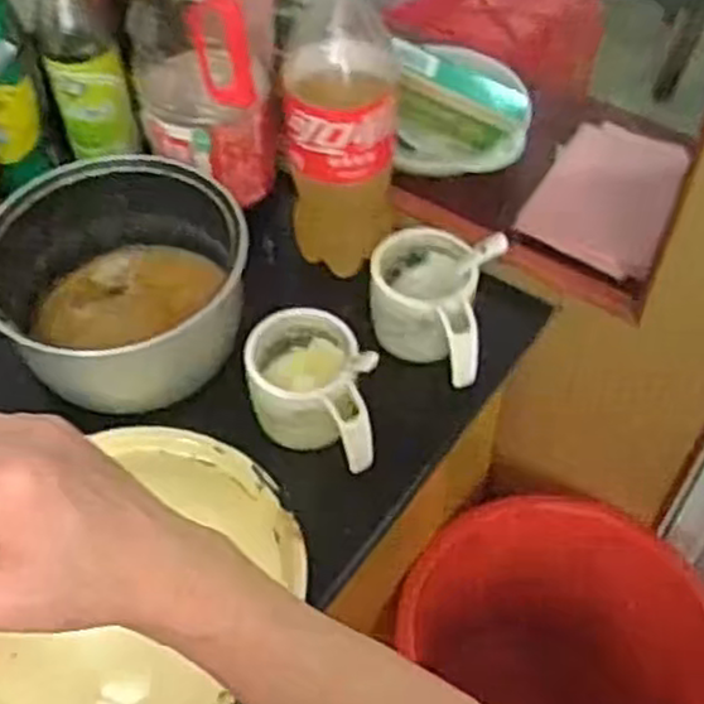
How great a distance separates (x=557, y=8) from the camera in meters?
1.114

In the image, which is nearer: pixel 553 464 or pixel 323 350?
pixel 323 350

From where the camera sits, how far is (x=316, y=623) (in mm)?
366

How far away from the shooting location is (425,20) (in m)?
1.095

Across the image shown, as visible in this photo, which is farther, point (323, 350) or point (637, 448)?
point (637, 448)

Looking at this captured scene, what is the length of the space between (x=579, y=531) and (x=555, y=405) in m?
0.163

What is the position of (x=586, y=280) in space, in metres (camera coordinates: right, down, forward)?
(0.200, -0.060, 0.791)

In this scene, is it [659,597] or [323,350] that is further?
[659,597]

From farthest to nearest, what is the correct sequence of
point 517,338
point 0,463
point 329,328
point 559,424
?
point 559,424
point 517,338
point 329,328
point 0,463

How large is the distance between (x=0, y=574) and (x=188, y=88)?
0.518 meters

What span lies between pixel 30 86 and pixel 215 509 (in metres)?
0.407

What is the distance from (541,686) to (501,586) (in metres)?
0.110

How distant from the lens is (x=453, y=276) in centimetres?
72.7

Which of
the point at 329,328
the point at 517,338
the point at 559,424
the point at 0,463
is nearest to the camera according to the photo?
the point at 0,463

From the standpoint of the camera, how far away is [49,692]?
23.29 inches

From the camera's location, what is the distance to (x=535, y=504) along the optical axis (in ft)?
3.165

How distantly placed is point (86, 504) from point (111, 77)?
22.20 inches

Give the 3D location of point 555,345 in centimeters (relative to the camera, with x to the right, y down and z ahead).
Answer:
(18.4, -0.6, 83.3)

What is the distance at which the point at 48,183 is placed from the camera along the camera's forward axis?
28.82 inches

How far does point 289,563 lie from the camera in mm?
649

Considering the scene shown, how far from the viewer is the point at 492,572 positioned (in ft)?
3.255

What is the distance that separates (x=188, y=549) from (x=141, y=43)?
1.714 ft

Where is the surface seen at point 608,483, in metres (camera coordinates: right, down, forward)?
(0.245, 0.127, 0.876)
